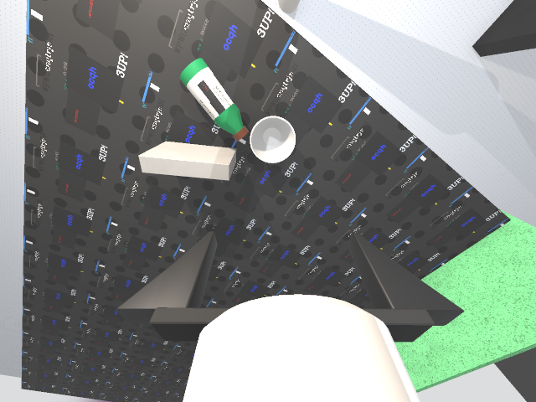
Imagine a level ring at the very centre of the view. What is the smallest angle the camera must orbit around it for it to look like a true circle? 30 degrees
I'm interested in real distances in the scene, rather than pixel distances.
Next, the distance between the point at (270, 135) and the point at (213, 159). 13.0 cm
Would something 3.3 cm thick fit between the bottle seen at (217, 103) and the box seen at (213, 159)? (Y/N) N
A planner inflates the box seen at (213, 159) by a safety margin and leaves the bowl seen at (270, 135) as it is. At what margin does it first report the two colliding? 3.6 cm
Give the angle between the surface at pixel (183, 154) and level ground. 90 degrees
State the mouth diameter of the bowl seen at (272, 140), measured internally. 8.2 cm
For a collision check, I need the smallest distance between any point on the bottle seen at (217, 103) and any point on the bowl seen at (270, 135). 0.8 cm
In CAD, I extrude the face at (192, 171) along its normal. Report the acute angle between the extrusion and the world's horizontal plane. 90 degrees
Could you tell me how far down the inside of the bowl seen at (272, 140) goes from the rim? 3.6 cm
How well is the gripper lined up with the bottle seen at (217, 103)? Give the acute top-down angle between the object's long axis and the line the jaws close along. 54 degrees
